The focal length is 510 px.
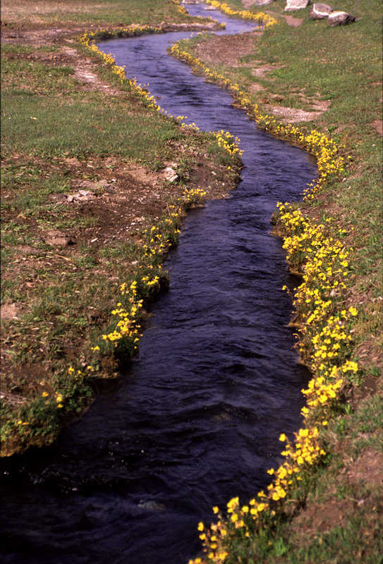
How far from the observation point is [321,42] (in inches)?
1455

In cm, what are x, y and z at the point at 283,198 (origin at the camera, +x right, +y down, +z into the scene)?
(302, -275, 1688)

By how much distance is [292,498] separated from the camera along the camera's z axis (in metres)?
6.25

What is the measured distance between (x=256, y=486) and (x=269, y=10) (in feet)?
209

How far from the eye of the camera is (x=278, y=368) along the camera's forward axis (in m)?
9.30

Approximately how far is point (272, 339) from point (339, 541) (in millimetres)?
4963

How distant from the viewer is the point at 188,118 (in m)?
24.2

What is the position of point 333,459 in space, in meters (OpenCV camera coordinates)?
(1.84, 2.30, 6.66)

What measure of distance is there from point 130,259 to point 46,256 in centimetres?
193

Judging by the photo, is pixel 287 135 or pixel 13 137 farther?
pixel 287 135

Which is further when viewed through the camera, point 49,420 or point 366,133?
point 366,133

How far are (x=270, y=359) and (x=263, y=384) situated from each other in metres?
0.78

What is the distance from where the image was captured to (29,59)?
3173cm

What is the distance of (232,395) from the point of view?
851 centimetres

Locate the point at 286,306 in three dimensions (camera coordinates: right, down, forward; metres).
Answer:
(2.10, 0.54, 11.30)

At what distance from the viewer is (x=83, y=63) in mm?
32688

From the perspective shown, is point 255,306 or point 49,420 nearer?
point 49,420

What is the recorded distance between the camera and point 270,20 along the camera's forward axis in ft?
172

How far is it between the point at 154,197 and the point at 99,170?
2.25m

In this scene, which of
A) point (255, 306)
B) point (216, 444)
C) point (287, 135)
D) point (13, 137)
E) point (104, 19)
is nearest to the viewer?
point (216, 444)

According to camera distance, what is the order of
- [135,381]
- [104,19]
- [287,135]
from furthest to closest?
[104,19] > [287,135] > [135,381]

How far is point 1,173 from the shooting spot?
15375 millimetres

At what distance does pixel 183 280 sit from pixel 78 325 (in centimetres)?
334
